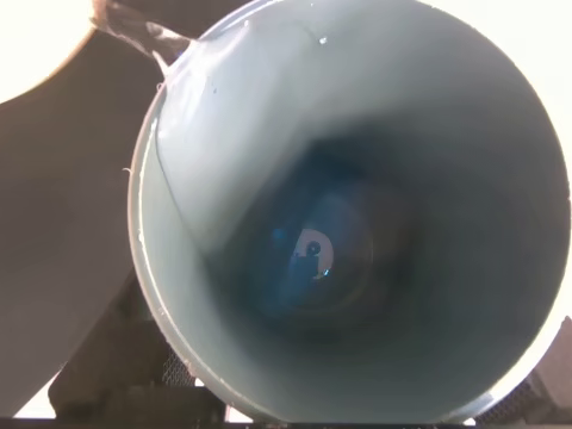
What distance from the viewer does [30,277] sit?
26.9cm

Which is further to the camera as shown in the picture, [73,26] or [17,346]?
[17,346]

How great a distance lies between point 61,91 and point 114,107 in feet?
0.14

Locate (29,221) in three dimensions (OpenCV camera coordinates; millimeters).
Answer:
(-164, 4, 249)

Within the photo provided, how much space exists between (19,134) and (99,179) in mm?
69

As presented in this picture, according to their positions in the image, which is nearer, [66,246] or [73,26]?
[73,26]

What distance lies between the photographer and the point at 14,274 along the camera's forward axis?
259 millimetres

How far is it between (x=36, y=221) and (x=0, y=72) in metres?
0.10

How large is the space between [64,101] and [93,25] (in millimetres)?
47

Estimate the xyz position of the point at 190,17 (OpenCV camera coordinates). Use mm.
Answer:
(-68, -141, 277)

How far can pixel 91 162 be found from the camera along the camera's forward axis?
0.27 metres

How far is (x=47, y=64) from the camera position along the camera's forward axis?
21.0 cm

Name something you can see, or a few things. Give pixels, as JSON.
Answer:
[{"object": "water", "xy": [218, 119]}, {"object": "teal cup", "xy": [416, 179]}]

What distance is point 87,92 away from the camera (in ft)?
0.79

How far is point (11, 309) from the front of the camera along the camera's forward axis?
0.27 m

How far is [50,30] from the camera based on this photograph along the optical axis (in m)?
0.20

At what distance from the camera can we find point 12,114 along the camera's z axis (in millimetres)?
209
